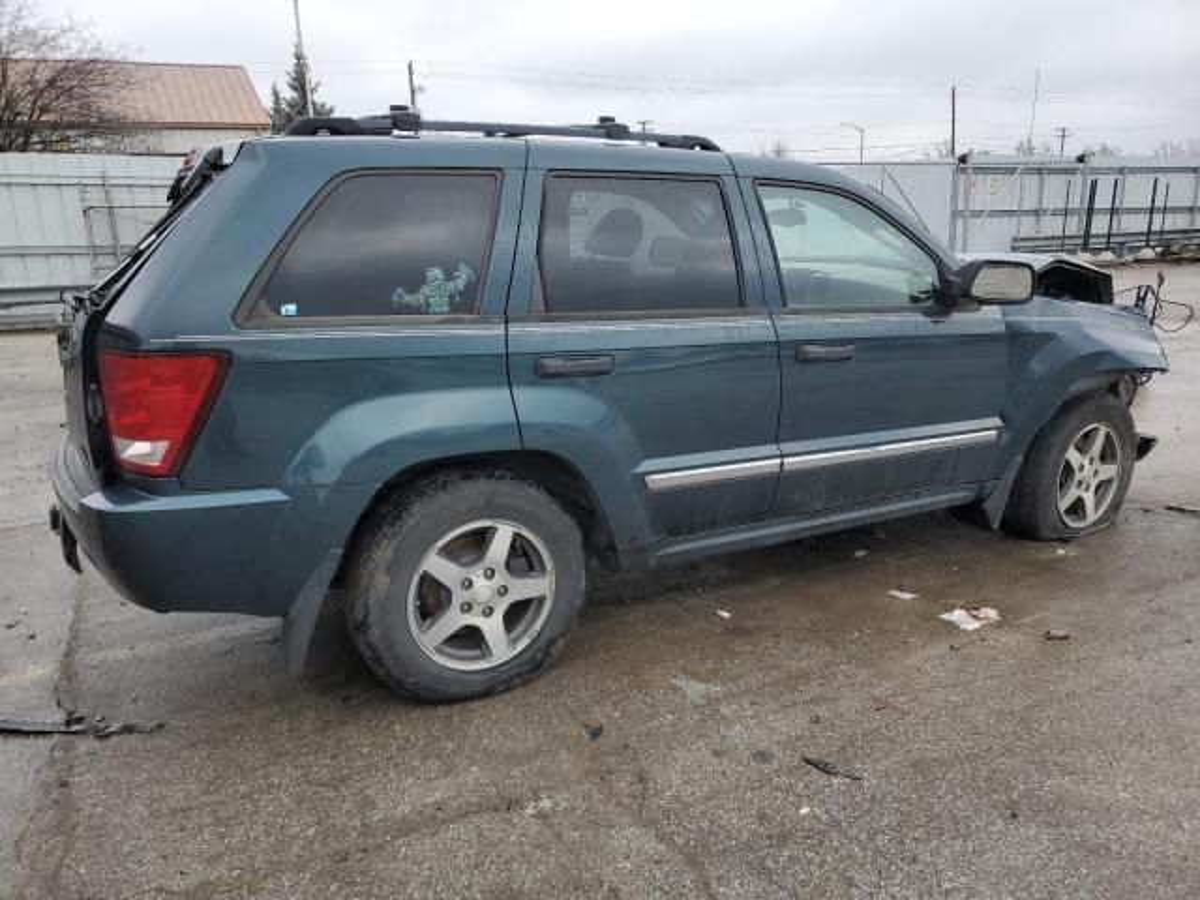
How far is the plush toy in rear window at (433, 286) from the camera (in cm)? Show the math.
Opposite edges: (390, 295), (474, 285)
Real size ≈ 26.6 cm
Apparent size = √((474 - 390)² + (295 - 285)²) = 85 px
Focal length ≈ 930 px
Distance = focal length · real size / apparent size = 930 · 26.6 / 85 = 291.0 cm
